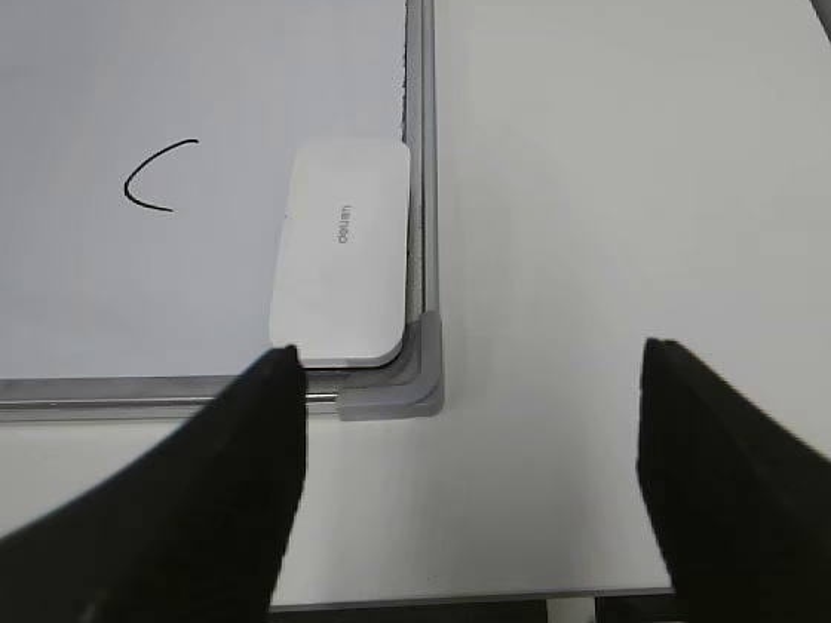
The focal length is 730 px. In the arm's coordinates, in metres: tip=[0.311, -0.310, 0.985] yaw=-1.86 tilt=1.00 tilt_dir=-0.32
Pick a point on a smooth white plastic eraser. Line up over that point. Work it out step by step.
Smooth white plastic eraser: pixel (337, 303)
Where the gripper would land: (438, 583)
Offset right in the image ≈ -0.048 m
Offset up in the image ≈ 0.113 m
Image right, in the arm's axes = (cos(yaw), sin(yaw)) = (cos(-1.86), sin(-1.86)) = (-0.285, -0.958)
Image up, in the arm's axes = (-sin(yaw), cos(yaw)) = (0.958, -0.285)
Move = offset right × image right + offset up × image up = -0.048 × (-0.285, -0.958) + 0.113 × (0.958, -0.285) = (0.122, 0.014) m
New position = tip + move = (0.311, -0.310) + (0.122, 0.014) = (0.433, -0.296) m
Length of the move = √(0.122² + 0.014²) = 0.123 m
Already lined up (within 0.02 m)? 0.123 ≥ 0.02, so no
